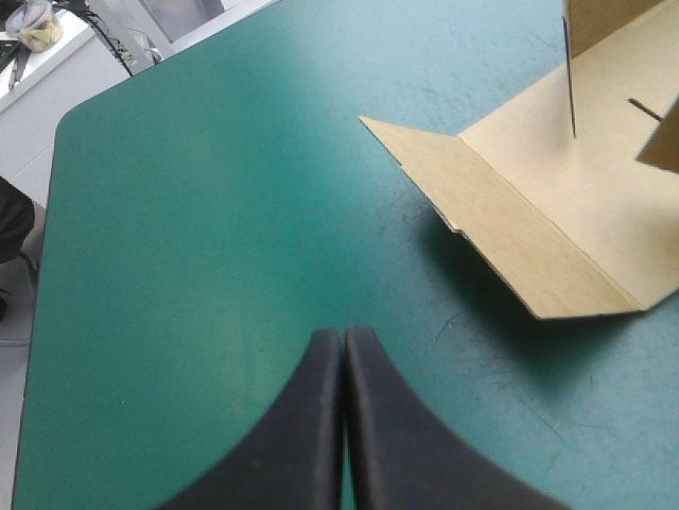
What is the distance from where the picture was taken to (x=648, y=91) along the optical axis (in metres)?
0.385

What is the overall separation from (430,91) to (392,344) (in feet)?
0.776

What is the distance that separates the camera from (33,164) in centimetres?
152.3

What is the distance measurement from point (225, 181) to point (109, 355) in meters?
0.179

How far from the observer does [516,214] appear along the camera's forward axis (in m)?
0.344

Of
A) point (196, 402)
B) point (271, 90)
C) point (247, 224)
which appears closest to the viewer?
point (196, 402)

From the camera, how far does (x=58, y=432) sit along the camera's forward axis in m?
0.400

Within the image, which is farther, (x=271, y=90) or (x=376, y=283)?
(x=271, y=90)

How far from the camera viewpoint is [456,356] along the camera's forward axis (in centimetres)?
32.6

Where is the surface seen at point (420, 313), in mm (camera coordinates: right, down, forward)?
(57, 57, 351)

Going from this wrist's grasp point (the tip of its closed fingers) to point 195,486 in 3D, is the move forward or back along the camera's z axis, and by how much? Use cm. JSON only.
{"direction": "back", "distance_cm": 5.6}

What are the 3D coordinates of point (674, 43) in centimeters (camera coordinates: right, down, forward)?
(25.6, -14.1, 40.1)

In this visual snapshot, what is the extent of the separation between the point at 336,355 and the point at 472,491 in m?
0.044

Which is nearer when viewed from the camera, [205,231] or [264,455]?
[264,455]

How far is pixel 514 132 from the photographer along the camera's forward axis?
0.406 m

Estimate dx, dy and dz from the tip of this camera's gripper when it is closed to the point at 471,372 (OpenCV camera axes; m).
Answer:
(0.081, 0.055, 0.198)

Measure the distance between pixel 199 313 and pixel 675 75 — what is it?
397 millimetres

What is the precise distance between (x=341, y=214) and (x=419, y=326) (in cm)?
12.0

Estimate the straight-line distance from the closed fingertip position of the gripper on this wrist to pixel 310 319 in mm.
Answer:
261

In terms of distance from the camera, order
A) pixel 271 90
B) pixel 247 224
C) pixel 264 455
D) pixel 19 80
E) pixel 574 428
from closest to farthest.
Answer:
pixel 264 455, pixel 574 428, pixel 247 224, pixel 271 90, pixel 19 80

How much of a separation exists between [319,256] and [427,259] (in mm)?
84

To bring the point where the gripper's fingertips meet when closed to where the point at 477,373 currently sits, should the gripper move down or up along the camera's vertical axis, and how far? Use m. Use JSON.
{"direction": "down", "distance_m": 0.055}

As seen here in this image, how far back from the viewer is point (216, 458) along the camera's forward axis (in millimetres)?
344

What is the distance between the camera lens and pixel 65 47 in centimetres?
140.7

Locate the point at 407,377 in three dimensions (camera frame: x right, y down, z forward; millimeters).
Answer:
(45, 93, 330)

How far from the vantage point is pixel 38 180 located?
1558mm
